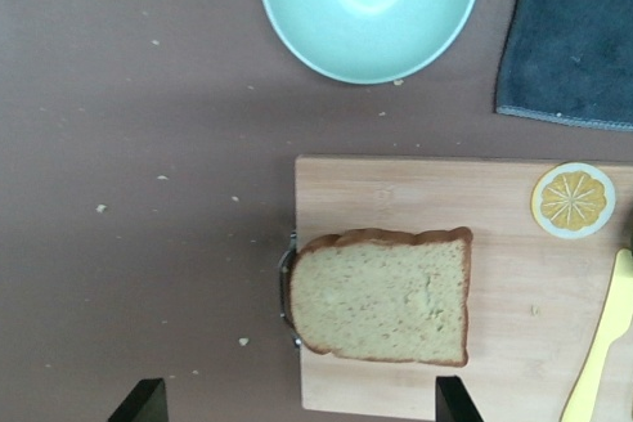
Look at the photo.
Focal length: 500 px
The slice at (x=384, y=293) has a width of 14.3 centimetres.
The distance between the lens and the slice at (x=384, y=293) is 39.3 centimetres.
